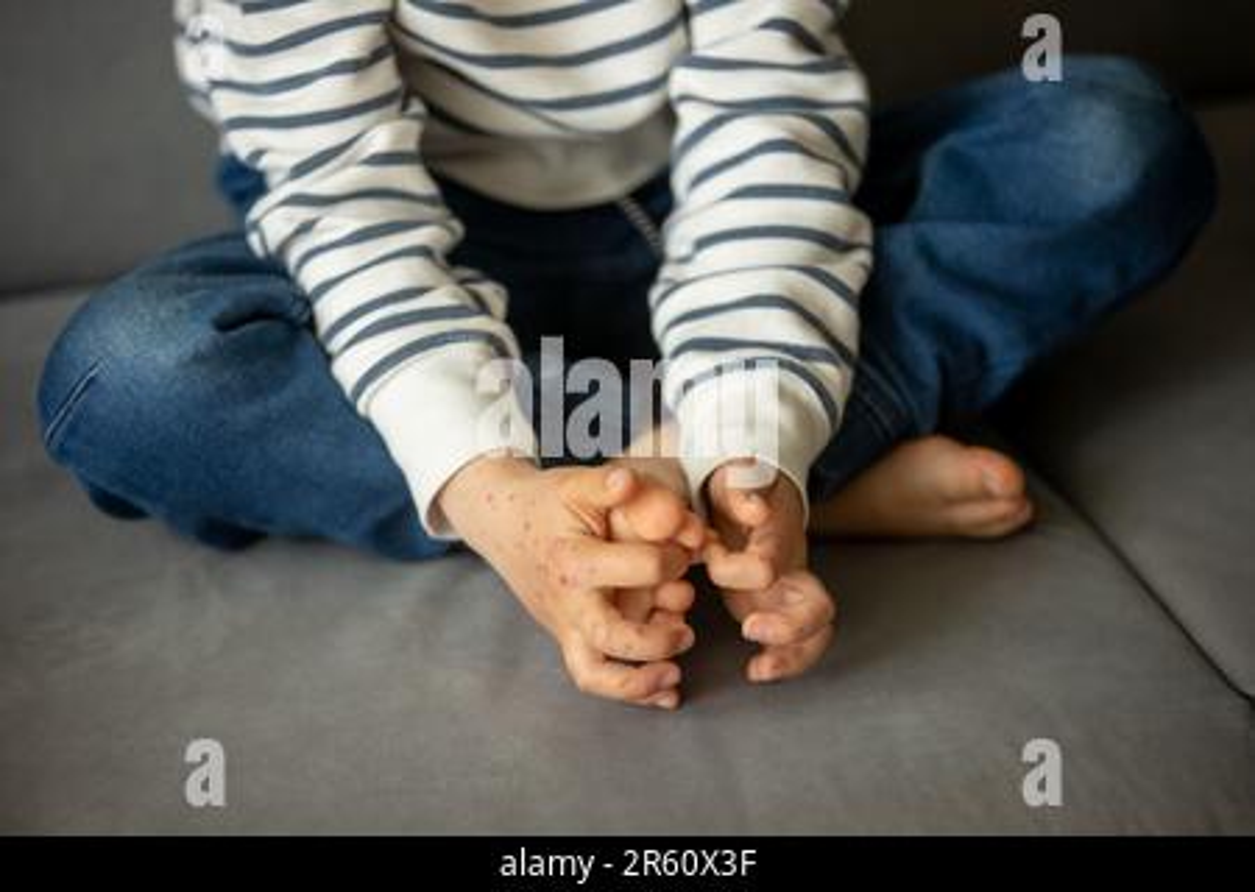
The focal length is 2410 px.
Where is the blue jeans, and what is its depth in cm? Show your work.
Location: (935, 310)
Endpoints: (48, 436), (1211, 185)
Apparent size = √((1211 − 48)² + (436 − 185)²) = 1190 px
True size ≈ 54.0 cm
Depth = focal length × true size / apparent size = 2410 × 54.0 / 1190 = 109.4 cm
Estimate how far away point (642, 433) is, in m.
1.058
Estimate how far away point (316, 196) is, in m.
1.062
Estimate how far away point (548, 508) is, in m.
0.964
